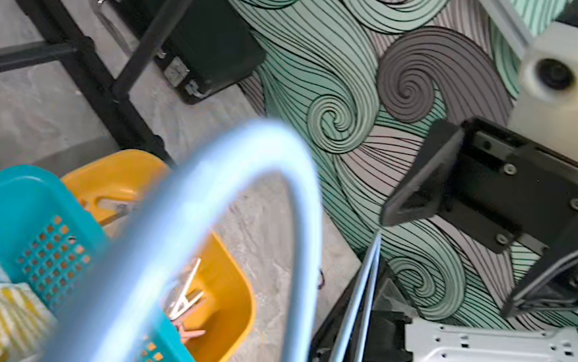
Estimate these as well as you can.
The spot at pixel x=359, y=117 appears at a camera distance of 82.5 cm.
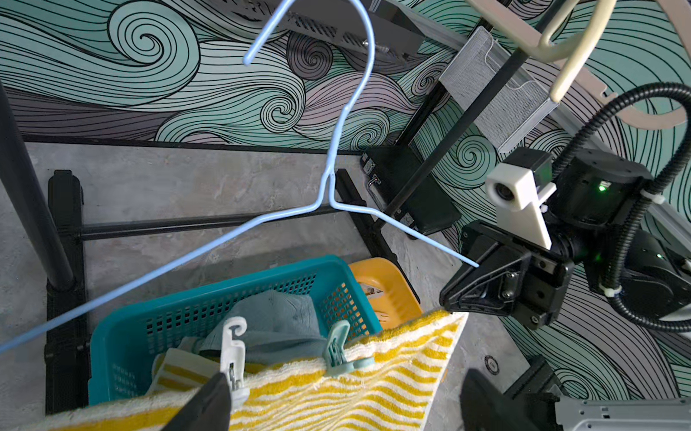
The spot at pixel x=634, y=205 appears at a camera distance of 26.1 cm.
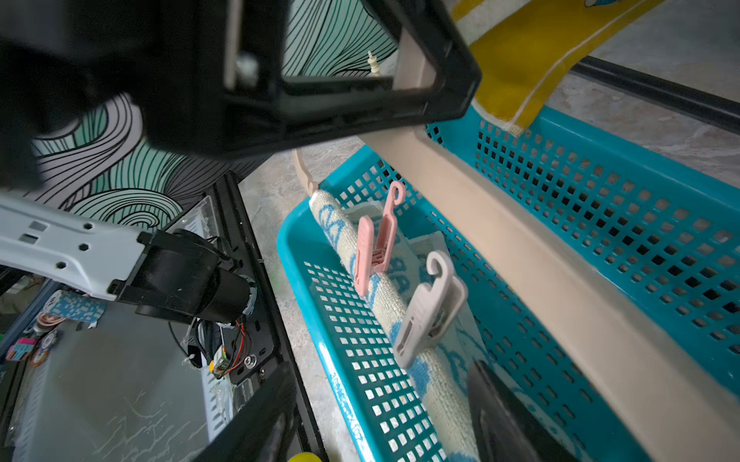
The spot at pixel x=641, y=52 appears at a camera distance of 33.7 cm.
